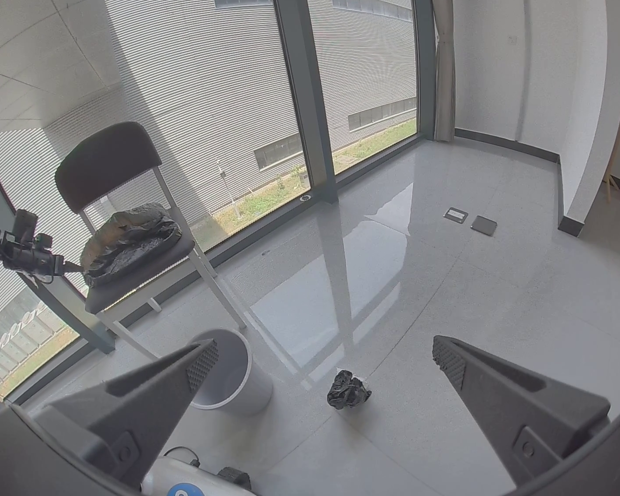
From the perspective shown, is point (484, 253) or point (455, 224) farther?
point (455, 224)

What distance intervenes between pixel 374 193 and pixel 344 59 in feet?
2.993

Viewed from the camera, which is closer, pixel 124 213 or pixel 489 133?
pixel 124 213

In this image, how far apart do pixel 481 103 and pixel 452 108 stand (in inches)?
13.80

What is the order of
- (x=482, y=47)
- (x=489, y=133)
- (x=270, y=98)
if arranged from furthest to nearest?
1. (x=489, y=133)
2. (x=482, y=47)
3. (x=270, y=98)

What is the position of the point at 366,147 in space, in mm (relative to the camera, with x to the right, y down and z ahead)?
(445, -791, 1664)

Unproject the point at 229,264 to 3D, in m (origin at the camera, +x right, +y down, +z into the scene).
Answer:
(-0.425, 0.092, 1.179)

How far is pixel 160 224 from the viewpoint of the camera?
24.76 inches

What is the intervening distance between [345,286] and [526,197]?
1.376m

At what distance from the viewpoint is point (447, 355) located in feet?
0.274

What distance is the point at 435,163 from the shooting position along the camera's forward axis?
1625 millimetres

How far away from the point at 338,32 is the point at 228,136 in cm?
97.3

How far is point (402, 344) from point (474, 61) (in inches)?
98.58

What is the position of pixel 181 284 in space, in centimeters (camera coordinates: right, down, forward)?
(-65.6, 19.3, 107.5)

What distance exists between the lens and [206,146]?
3.158 feet

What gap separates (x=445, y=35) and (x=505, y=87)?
744mm

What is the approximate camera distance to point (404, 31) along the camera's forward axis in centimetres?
134.6

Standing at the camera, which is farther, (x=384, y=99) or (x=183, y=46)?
(x=384, y=99)

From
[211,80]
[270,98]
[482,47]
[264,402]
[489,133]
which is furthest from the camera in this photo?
[489,133]

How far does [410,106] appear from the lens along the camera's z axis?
181.9 cm

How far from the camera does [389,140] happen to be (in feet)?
5.988

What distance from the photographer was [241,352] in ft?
2.181

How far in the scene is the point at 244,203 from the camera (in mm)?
1230
